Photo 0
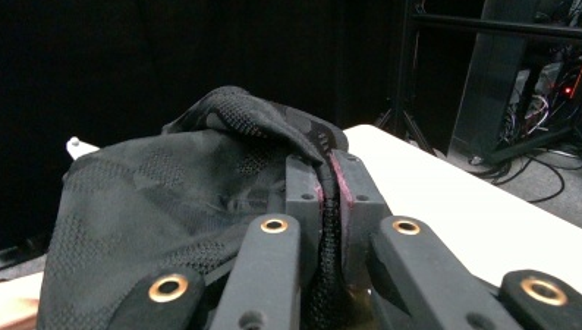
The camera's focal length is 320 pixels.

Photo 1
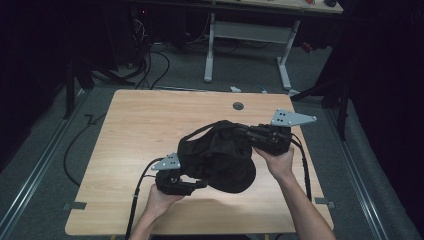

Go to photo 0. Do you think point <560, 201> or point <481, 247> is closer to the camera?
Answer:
point <481, 247>
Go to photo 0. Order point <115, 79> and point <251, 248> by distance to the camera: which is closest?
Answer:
point <251, 248>
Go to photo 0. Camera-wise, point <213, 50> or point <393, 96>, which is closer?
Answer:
point <213, 50>
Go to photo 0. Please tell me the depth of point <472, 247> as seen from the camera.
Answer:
39.6 cm
